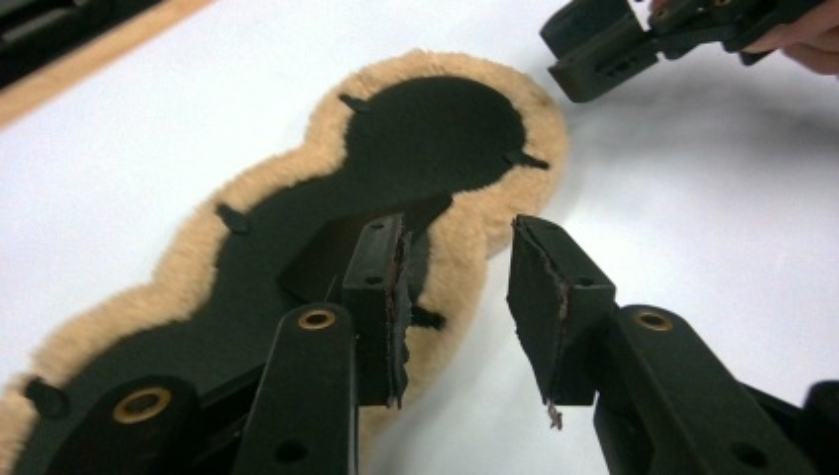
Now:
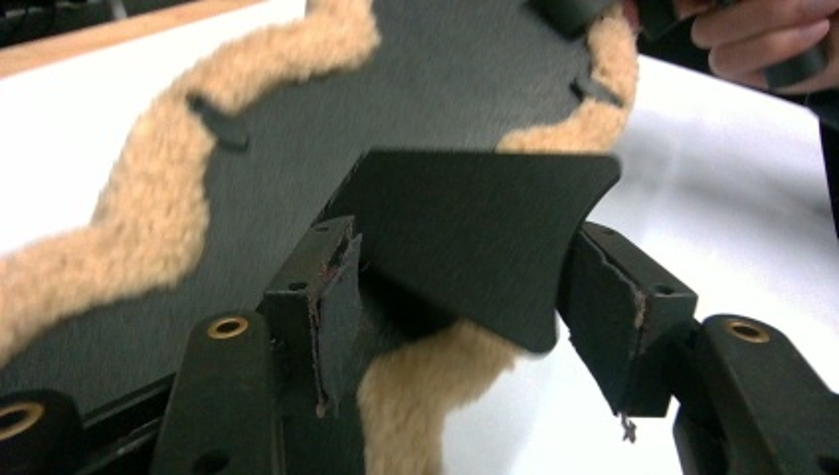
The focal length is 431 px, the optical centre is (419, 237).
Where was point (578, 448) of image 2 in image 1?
out of view
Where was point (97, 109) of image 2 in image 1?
[96, 146]
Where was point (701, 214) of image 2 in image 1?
[775, 195]
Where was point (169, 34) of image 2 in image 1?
[163, 38]
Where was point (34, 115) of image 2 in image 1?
[43, 162]
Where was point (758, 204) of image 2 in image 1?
out of view
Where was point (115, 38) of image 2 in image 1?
[115, 53]
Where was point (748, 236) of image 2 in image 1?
out of view
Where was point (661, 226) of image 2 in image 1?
[714, 219]
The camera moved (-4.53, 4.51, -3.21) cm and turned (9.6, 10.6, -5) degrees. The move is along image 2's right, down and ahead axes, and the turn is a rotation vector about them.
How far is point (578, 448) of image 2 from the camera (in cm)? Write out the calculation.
In image 1: out of view, so can't triangulate
Depth by eye ≈ 15.9 cm
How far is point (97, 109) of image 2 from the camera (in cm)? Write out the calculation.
In image 1: (96, 146)
Lens distortion: small
With the camera's turn undone = (96, 146) rotated by (-9.6, -10.6, 5) degrees = (-29, 175)
Shift in x = -29 − 97 = -126 px
Pixels from centre = -29 − 419 = -448 px
Depth = (focal length × move right − pixels from centre × move ahead) ÷ shift = (431 × (-4.53) − (-448) × (-3.21)) ÷ (-126) = (-1952.43 − 1438.08) ÷ (-126) = -3390.51 ÷ (-126) = 26.9 cm
